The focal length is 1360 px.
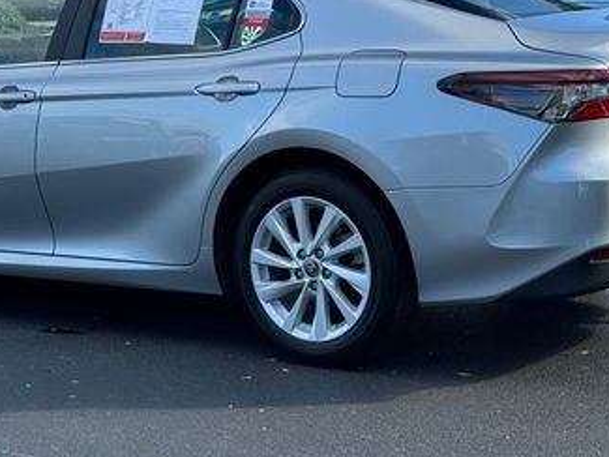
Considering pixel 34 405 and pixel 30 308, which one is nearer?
pixel 34 405

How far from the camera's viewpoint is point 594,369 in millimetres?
5273

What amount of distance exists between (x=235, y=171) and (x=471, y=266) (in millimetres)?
993

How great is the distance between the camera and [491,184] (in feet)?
15.5

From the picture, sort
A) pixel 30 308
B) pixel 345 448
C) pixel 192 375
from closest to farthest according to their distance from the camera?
pixel 345 448 < pixel 192 375 < pixel 30 308

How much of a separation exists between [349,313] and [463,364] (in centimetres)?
55

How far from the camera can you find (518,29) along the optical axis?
4.88 m

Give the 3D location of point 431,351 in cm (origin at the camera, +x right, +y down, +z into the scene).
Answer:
(51, 49, 554)

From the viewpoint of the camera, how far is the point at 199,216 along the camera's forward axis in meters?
5.33

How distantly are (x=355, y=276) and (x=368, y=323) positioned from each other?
179 millimetres

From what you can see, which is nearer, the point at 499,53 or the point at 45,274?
the point at 499,53

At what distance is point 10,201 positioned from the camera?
5737mm

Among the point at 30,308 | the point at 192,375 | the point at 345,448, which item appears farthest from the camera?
the point at 30,308

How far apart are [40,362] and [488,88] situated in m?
2.07

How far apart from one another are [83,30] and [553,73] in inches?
80.5

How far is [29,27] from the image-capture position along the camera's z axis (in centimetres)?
581

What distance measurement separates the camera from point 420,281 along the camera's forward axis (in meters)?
4.95

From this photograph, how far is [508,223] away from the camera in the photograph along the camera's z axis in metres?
4.73

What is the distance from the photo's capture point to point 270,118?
510 centimetres

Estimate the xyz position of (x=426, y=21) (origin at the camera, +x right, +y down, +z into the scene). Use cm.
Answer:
(45, -76, 499)

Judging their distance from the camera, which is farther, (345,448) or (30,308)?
(30,308)

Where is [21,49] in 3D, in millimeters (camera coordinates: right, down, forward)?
(-1216, -768, 5783)

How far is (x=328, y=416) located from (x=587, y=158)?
1246mm
